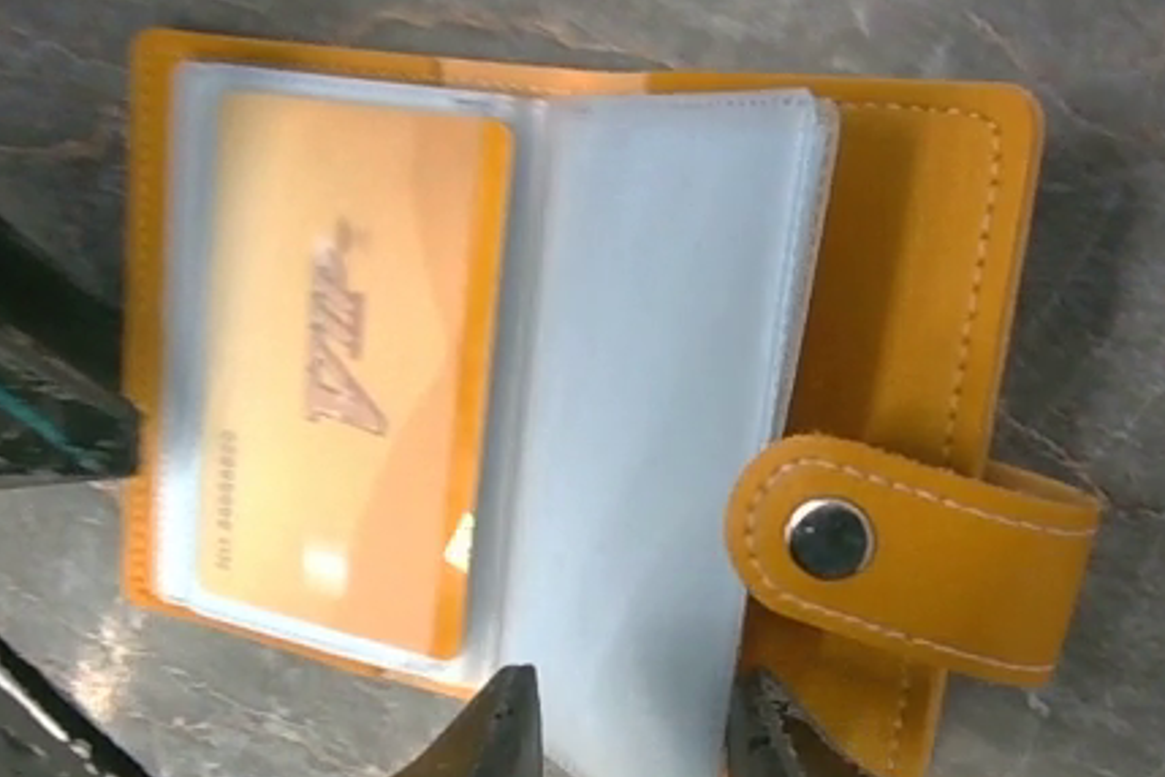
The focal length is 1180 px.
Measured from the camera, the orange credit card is 0.181 metres away.
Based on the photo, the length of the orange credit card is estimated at 0.084 metres.
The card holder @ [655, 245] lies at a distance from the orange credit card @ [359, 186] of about 0.056 metres.
